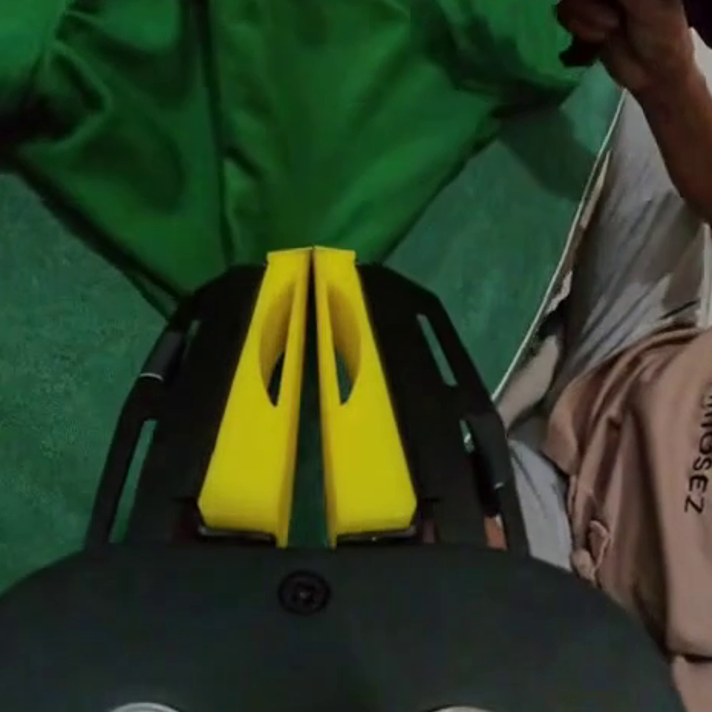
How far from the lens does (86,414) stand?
187 millimetres

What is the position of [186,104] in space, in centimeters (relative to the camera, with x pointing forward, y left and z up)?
(17.9, 8.6, 12.4)

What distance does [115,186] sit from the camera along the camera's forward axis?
0.549ft

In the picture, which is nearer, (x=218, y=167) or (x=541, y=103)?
(x=218, y=167)

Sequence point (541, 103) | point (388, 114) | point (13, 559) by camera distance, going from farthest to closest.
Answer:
point (541, 103), point (388, 114), point (13, 559)

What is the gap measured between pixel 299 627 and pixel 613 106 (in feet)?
2.212

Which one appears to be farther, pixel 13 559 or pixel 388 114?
pixel 388 114

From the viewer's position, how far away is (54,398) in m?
0.177

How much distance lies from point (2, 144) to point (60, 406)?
0.425 ft

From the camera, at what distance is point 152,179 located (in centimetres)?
17.9

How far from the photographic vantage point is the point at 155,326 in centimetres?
20.2

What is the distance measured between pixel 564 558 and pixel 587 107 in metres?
0.624

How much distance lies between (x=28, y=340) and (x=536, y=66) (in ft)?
1.573

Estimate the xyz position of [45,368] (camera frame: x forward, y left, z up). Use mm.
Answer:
(172, 146, -12)

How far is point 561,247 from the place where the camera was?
38.4 cm

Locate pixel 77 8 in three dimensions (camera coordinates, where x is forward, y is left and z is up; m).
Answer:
(0.129, 0.132, 0.158)

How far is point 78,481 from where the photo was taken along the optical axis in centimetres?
18.8

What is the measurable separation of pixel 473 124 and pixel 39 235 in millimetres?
306

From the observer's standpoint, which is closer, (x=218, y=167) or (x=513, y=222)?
(x=218, y=167)

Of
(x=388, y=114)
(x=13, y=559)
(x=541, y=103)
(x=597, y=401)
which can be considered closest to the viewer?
(x=13, y=559)

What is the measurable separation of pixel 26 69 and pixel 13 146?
0.038 m

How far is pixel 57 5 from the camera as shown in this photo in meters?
0.122

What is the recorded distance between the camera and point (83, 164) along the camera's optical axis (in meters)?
0.154
